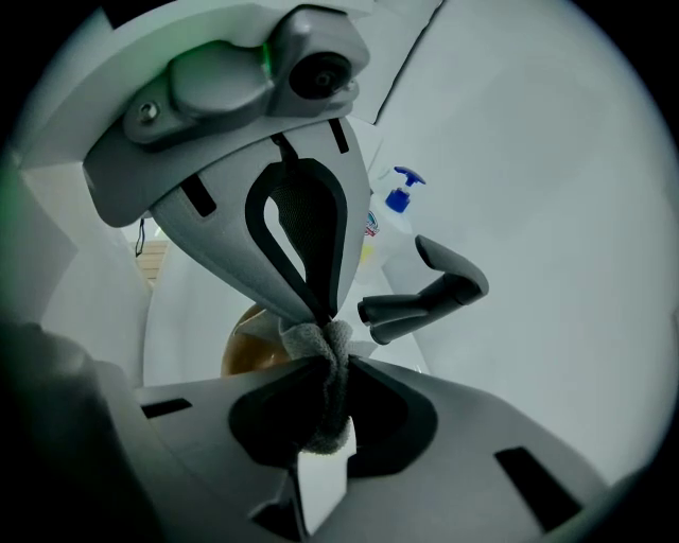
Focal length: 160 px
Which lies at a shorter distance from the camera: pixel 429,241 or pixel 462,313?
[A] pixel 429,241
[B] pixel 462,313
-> A
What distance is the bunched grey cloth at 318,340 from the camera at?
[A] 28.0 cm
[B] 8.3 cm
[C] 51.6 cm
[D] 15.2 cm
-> B
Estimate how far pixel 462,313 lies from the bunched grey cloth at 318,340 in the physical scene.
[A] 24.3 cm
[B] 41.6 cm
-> A
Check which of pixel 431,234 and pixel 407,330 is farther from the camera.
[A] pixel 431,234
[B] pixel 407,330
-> A
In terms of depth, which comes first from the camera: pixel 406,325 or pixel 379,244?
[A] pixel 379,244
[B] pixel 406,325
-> B
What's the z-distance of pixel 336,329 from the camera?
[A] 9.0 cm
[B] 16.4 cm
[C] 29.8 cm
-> A
